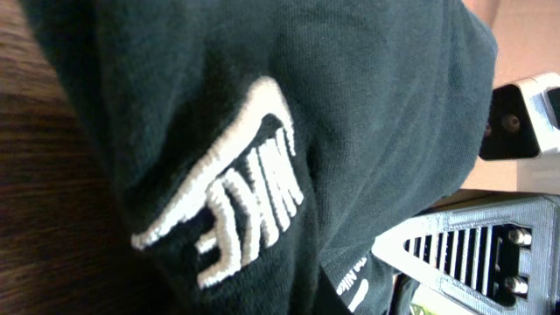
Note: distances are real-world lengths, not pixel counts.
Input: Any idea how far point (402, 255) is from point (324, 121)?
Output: approximately 89 mm
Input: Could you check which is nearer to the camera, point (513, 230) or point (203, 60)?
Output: point (203, 60)
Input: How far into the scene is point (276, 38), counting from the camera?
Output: approximately 71 mm
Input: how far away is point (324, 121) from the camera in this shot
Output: approximately 77 mm
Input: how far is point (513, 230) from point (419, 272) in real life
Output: approximately 45 mm
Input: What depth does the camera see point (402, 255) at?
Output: approximately 131 mm
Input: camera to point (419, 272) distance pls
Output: approximately 128 mm
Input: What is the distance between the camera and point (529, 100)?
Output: approximately 144 mm
